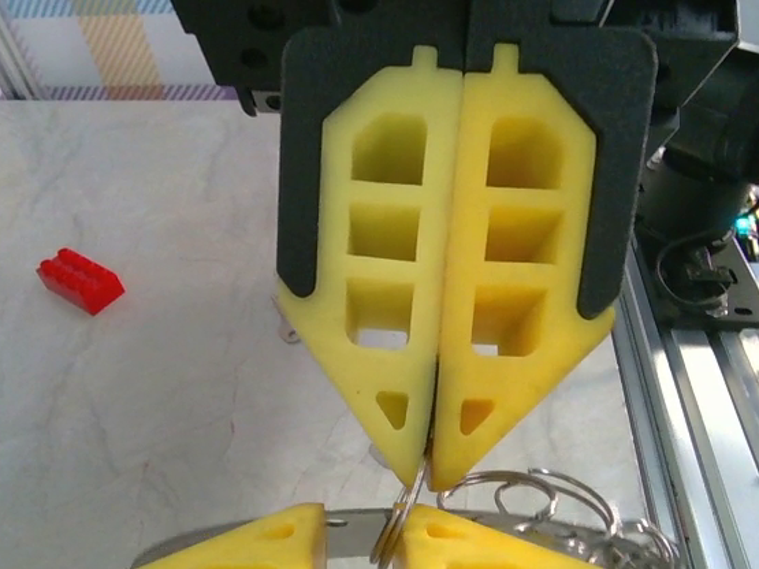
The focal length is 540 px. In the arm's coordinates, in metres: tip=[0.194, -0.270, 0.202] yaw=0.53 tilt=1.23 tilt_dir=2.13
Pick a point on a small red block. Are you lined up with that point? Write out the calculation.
Small red block: pixel (80, 281)
Spot straight below the gripper: below the picture
Gap right in the picture: about -0.221 m
Gap up in the picture: about 0.268 m
Picture right, in the arm's axes = (cos(yaw), sin(yaw)) = (cos(0.53), sin(0.53)) = (0.863, 0.506)
Picture up, in the arm's axes = (-sin(yaw), cos(yaw)) = (-0.506, 0.863)
Move = gap right * picture right + gap up * picture up = -0.221 * (0.863, 0.506) + 0.268 * (-0.506, 0.863) = (-0.326, 0.119) m
Target = tip + move = (0.194, -0.270) + (-0.326, 0.119) = (-0.132, -0.151) m
Length of the move = sqrt((-0.326)^2 + 0.119^2) = 0.347 m
Lined up (within 0.02 m)? 0.347 >= 0.02, so no
